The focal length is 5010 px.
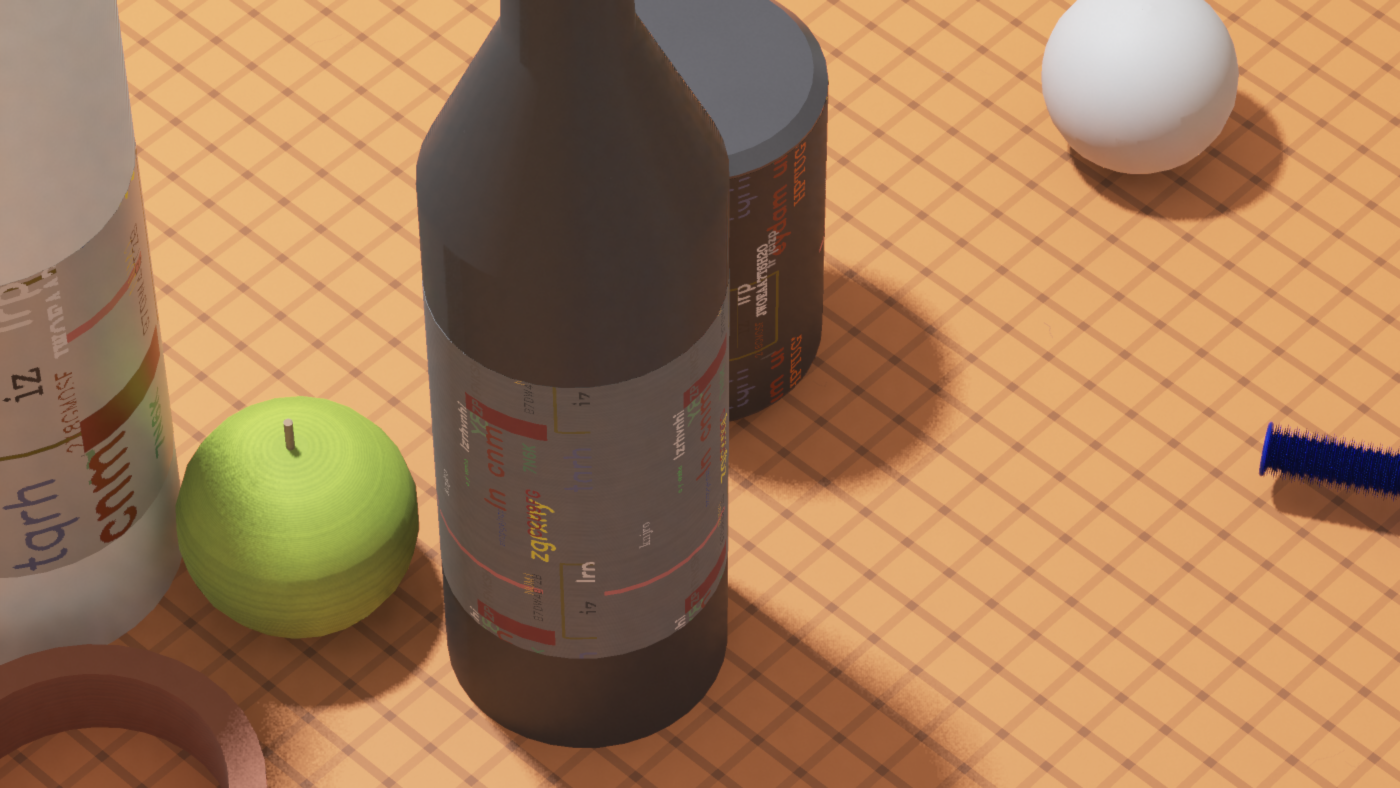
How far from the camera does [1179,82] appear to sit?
1.42m

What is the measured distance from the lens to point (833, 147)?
1.47 metres

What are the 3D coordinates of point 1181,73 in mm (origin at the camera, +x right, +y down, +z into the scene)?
(136, -91, 1419)

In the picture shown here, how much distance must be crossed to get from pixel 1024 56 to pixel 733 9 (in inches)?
6.50

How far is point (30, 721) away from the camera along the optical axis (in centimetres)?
132.5

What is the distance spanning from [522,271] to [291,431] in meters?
0.15

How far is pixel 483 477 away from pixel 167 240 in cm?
22.4

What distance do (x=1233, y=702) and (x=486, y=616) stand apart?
0.20m

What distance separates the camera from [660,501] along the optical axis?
1.26 metres

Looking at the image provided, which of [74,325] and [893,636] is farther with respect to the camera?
[893,636]

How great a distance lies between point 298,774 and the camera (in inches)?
52.15

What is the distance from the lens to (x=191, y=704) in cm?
131.0

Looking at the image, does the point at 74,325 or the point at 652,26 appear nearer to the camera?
the point at 74,325

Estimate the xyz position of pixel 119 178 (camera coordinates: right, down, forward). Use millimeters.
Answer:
(-144, -53, 1241)

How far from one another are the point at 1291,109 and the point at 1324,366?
99mm

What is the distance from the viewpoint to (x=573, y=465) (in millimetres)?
1237

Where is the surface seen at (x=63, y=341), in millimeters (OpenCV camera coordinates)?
(-159, -13, 1255)

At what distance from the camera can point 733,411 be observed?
1.39 metres

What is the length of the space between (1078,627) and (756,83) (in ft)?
0.56

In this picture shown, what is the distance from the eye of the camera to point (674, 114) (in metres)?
1.18
